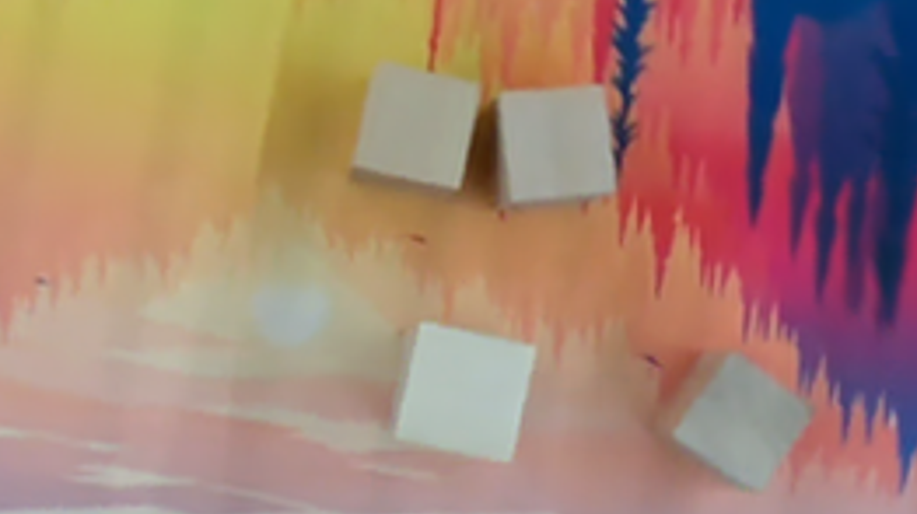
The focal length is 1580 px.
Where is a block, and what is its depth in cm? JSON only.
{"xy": [460, 403], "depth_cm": 39.2}
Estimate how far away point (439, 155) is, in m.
0.429
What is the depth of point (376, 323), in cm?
45.3
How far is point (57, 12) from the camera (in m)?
0.449
